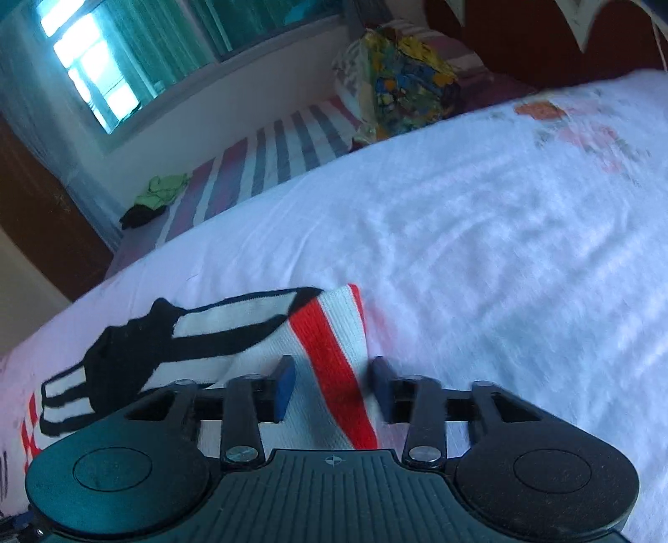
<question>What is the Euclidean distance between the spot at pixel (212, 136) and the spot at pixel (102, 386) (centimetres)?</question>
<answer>I'd say 154.9 cm.</answer>
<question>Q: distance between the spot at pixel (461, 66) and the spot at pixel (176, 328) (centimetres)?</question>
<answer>About 106.0 cm, straight-line.</answer>
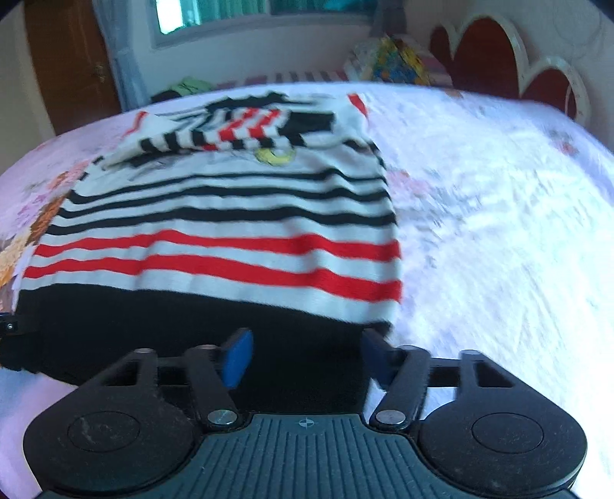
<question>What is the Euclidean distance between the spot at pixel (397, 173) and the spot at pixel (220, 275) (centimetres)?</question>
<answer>I'd say 23.1 cm.</answer>
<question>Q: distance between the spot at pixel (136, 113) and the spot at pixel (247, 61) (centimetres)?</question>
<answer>About 136.7 cm, straight-line.</answer>
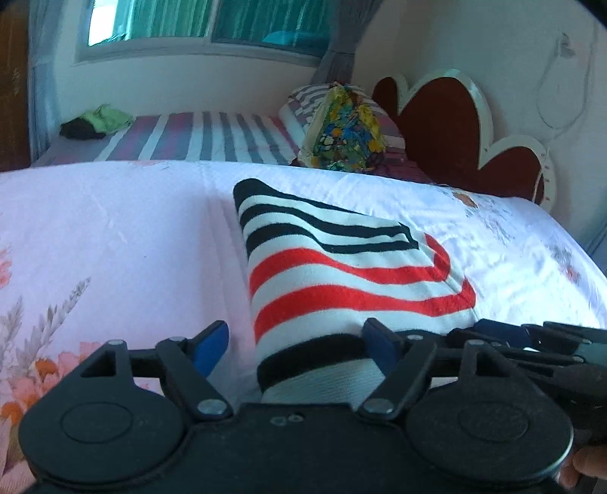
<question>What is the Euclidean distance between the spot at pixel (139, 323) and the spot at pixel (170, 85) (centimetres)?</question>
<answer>I'd say 162.6 cm.</answer>
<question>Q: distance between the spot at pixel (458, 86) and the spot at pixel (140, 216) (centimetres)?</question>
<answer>About 142.7 cm, straight-line.</answer>
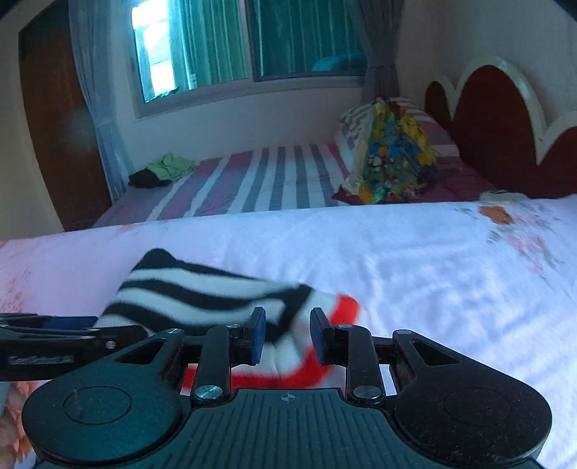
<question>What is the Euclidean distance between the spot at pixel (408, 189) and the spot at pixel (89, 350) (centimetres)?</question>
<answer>I'd say 104.2 cm.</answer>
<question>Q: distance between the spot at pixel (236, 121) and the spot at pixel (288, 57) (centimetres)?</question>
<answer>About 54.3 cm, straight-line.</answer>
